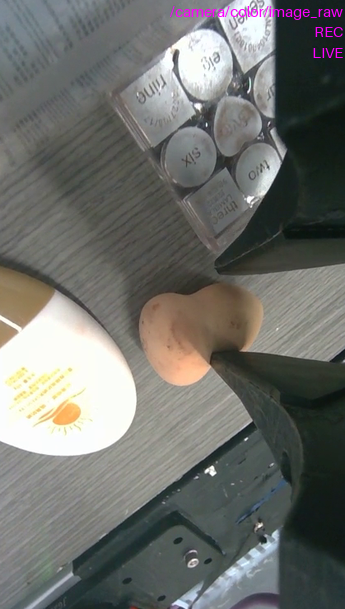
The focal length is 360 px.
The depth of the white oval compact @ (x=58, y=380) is 5 inches.
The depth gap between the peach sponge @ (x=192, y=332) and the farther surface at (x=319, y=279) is 2 inches.
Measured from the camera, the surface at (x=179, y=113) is 5 inches away.
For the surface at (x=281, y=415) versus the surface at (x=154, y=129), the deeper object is the surface at (x=154, y=129).
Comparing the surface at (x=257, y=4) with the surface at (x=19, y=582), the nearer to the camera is the surface at (x=257, y=4).
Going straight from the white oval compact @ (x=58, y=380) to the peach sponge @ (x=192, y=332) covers 2 inches.
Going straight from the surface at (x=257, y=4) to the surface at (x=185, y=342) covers 5 inches.
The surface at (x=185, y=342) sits 6 inches from the camera.
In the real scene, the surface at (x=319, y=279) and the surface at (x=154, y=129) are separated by 4 inches, point to point.
